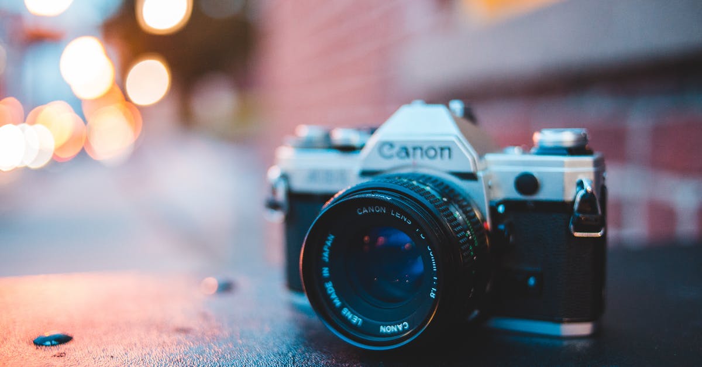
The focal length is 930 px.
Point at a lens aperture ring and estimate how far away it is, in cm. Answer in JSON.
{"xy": [448, 212], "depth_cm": 32.8}
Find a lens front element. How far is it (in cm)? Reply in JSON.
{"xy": [385, 266], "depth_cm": 34.7}
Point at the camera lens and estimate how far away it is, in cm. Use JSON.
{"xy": [396, 261], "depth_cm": 34.4}
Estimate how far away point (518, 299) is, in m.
0.365
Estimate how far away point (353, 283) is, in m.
0.347
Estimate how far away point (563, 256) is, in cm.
35.8
